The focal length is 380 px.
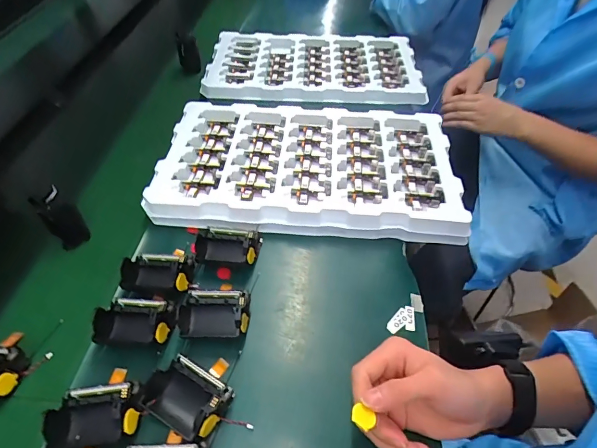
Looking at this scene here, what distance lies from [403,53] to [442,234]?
46.1 cm

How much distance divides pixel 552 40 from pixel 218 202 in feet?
1.967

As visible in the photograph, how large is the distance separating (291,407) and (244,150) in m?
0.367

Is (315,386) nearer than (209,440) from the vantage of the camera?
No

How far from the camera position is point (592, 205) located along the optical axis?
729mm

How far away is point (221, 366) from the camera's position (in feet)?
1.277

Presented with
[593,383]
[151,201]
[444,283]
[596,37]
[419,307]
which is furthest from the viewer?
[444,283]

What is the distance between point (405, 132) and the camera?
59.8 centimetres

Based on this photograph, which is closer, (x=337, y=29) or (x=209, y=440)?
(x=209, y=440)

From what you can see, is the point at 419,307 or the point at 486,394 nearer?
the point at 486,394

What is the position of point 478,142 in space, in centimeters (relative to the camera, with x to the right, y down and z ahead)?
(34.9, -15.8, 73.2)

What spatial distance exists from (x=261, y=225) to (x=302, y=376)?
0.195 metres

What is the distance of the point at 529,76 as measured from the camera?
68.6 centimetres

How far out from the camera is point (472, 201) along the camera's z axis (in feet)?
2.553

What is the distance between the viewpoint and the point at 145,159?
0.567 meters

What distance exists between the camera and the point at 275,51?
2.738 ft

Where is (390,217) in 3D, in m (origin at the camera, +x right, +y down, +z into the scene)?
(0.116, -0.009, 0.478)

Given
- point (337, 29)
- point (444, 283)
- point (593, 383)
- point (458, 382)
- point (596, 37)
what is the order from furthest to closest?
point (337, 29)
point (444, 283)
point (596, 37)
point (593, 383)
point (458, 382)

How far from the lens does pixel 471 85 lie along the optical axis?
2.443ft

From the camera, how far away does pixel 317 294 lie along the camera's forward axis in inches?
17.68

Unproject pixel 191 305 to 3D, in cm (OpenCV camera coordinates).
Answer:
(-11.9, 9.1, 42.1)

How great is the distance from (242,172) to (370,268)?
227 millimetres

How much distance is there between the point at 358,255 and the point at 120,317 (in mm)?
290
